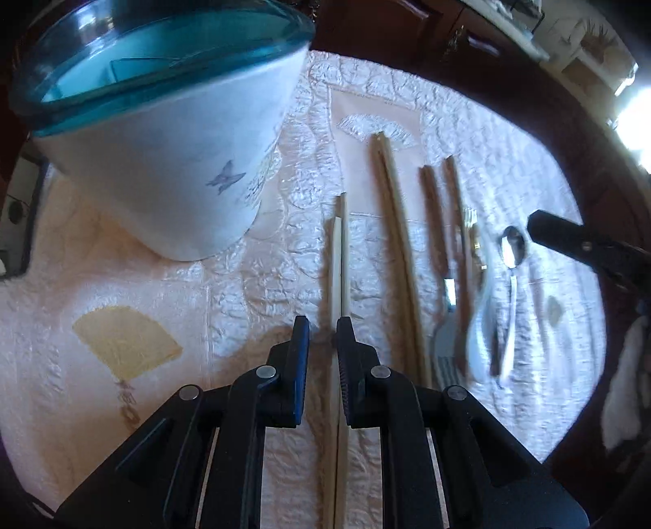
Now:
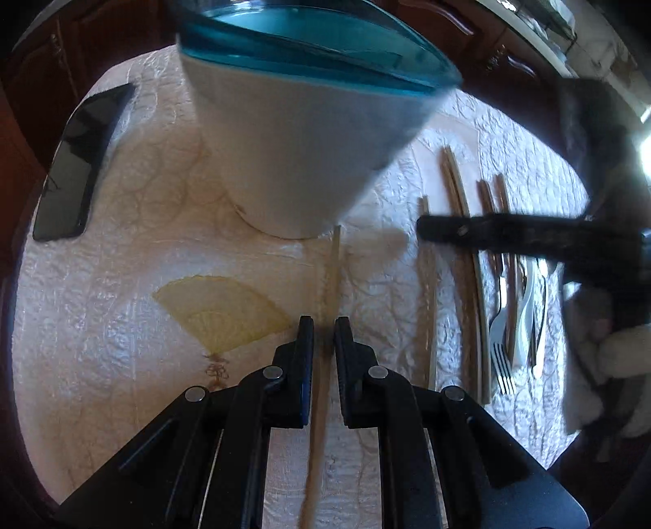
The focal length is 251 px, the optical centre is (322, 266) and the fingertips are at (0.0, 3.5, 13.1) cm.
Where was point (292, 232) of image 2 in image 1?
[189, 254]
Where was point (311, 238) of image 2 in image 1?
[204, 258]
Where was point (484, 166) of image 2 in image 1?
[429, 149]
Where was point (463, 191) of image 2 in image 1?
[398, 180]
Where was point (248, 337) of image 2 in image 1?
[148, 364]
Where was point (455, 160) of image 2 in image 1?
[390, 146]
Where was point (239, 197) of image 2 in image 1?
[131, 228]
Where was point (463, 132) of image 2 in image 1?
[401, 115]
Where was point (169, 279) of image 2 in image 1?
[84, 311]
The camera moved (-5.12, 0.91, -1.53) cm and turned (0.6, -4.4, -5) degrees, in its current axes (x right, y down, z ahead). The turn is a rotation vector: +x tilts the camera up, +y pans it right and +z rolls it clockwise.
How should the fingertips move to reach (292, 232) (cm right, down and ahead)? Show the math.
Same point in image 1: (189, 254)
Lens distortion: too large to triangulate
Depth ≈ 14.4 cm
Right of the camera = (x - centre x) × depth / focal length = (292 - 322) × 14.4 / 251 = -1.7 cm
Down from the camera = (y - centre y) × depth / focal length = (232 - 266) × 14.4 / 251 = -2.0 cm
Offset = (right, down, depth) - fingertips = (-1.7, -2.0, 14.4) - (0.0, 3.5, 13.1) = (-1.7, -5.5, 1.3) cm
Between the fingers? no
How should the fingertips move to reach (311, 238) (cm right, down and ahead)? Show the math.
Same point in image 1: (204, 258)
Lens distortion: too large to triangulate
Depth ≈ 15.6 cm
Right of the camera = (x - centre x) × depth / focal length = (311 - 322) × 15.6 / 251 = -0.7 cm
Down from the camera = (y - centre y) × depth / focal length = (238 - 266) × 15.6 / 251 = -1.7 cm
Offset = (right, down, depth) - fingertips = (-0.7, -1.7, 15.6) - (0.0, 3.5, 13.1) = (-0.7, -5.2, 2.5) cm
Between the fingers? no
